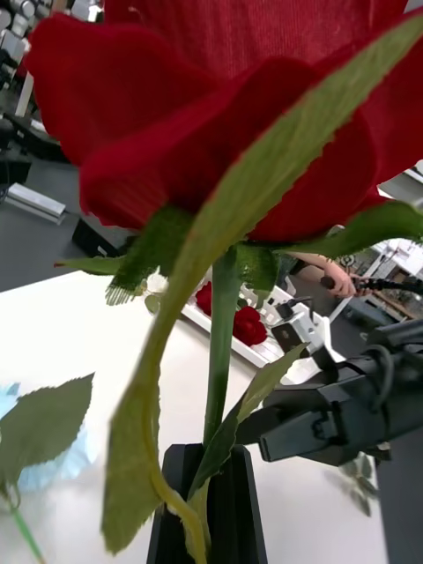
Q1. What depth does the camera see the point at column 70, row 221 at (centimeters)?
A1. 256.4 centimeters.

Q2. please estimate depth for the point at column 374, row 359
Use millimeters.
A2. 357 millimeters.

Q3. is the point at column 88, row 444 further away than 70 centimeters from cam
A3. No.

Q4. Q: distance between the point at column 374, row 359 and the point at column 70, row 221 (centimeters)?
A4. 257.2 centimeters.

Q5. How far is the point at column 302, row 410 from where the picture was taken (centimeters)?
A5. 32.0 centimeters.

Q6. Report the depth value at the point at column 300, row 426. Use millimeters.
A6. 304 millimeters.

